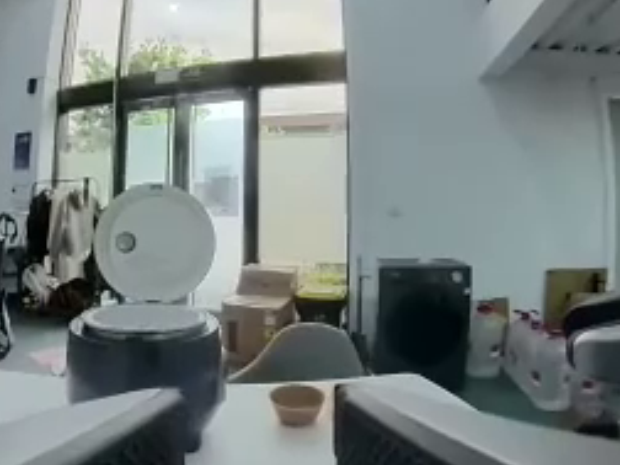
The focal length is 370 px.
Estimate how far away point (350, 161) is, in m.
3.547
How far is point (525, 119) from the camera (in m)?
3.102
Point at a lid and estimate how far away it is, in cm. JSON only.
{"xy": [153, 242], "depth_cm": 88.5}
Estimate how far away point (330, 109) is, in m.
3.847
